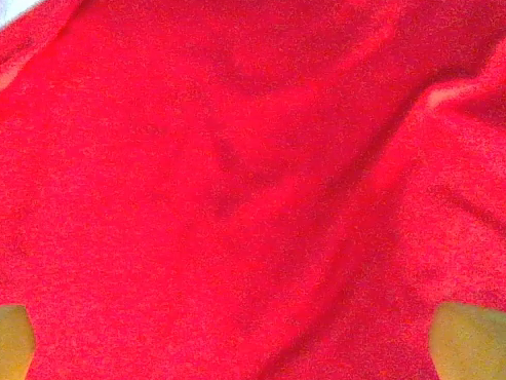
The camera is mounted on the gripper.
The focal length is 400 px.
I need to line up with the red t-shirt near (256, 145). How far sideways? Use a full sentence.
The lateral shift required before the jaws line up with the red t-shirt near (256, 145) is 0.015 m to the right.
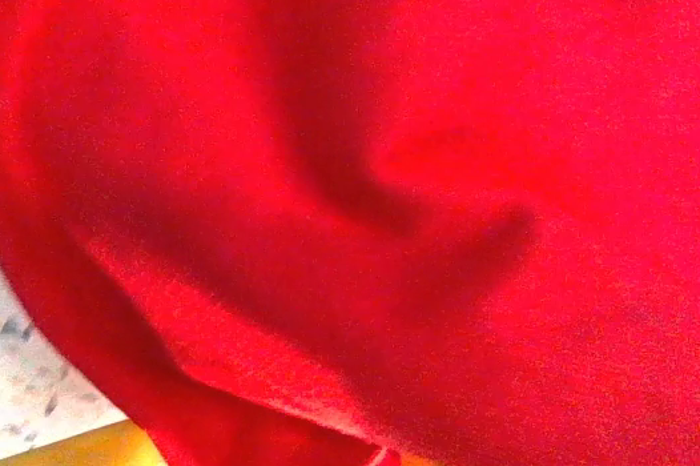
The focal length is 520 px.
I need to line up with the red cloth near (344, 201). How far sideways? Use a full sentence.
The lateral shift required before the jaws line up with the red cloth near (344, 201) is 0.011 m to the right.
